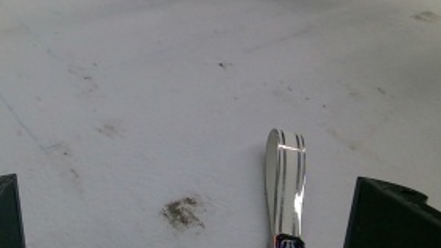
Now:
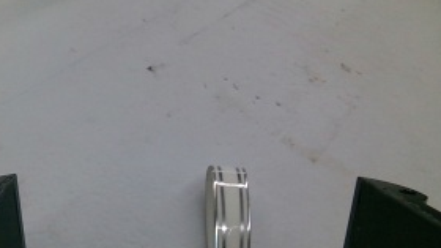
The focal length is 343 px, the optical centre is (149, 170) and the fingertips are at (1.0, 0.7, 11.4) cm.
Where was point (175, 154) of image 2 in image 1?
[241, 124]
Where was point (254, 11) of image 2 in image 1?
[306, 40]
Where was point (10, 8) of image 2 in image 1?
[109, 7]
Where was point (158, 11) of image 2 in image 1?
[227, 28]
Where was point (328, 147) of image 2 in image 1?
[365, 142]
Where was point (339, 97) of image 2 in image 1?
[375, 109]
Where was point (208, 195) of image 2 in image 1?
[269, 154]
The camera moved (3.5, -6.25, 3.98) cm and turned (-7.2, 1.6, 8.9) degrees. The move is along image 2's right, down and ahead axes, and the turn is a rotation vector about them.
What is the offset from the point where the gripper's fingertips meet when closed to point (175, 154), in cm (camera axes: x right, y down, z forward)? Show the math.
In image 1: (241, 124)
Lens distortion: small
Corrected for the turn = (241, 124) rotated by (7.2, -1.6, -8.9) degrees = (221, 66)
Parallax in y = 66 - 154 = -88 px
Pixels from centre = 66 - 170 = -104 px
Depth = (focal length * move down - pixels from centre * move ahead) / parallax = (343 * (-6.25) - (-104) * 3.98) / (-88) = (-2143.75 - (-413.92)) / (-88) = -1729.83 / (-88) = 19.7 cm
Right of the camera = (x - centre x) * depth / focal length = (175 - 149) * 19.7 / 343 = 1.5 cm
Down from the camera = (y - centre y) * depth / focal length = (154 - 170) * 19.7 / 343 = -0.9 cm
Offset = (right, down, depth) - fingertips = (1.5, -0.9, 19.7) - (1.0, 0.7, 11.4) = (0.5, -1.6, 8.3) cm
Is that point where the fingertips would close? no
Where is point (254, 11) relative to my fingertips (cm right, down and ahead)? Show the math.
In image 1: (306, 40)
Lens distortion: small
Corrected for the turn = (306, 40) rotated by (7.2, -1.6, -8.9) degrees = (278, -34)
Parallax in y = -34 - 11 = -45 px
Pixels from centre = -34 - 170 = -204 px
Depth = (focal length * move down - pixels from centre * move ahead) / parallax = (343 * (-6.25) - (-204) * 3.98) / (-45) = (-2143.75 - (-811.92)) / (-45) = -1331.83 / (-45) = 29.6 cm
Right of the camera = (x - centre x) * depth / focal length = (254 - 149) * 29.6 / 343 = 9.1 cm
Down from the camera = (y - centre y) * depth / focal length = (11 - 170) * 29.6 / 343 = -13.7 cm
Offset = (right, down, depth) - fingertips = (9.1, -13.7, 29.6) - (1.0, 0.7, 11.4) = (8.1, -14.4, 18.2) cm
Is that point where the fingertips would close? no
